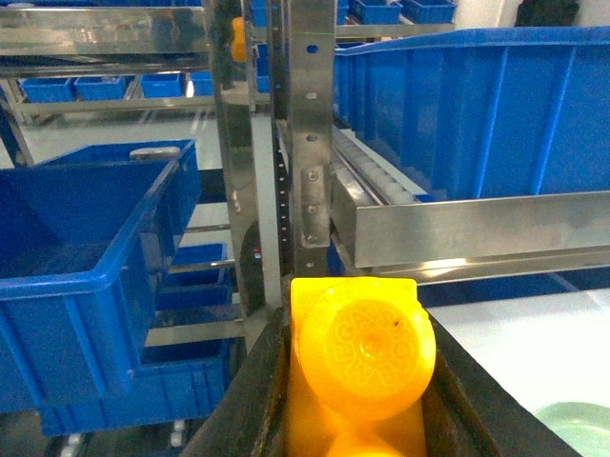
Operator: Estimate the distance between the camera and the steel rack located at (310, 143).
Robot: approximately 47.9 cm
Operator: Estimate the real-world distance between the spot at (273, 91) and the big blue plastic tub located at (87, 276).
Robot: approximately 75.7 cm
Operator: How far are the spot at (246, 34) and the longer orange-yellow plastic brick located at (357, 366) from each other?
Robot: approximately 40.4 cm
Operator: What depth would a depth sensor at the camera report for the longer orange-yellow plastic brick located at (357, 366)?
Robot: approximately 6.9 cm
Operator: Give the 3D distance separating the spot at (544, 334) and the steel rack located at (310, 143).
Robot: approximately 38.7 cm
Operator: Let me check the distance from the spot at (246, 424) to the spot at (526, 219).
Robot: approximately 43.9 cm
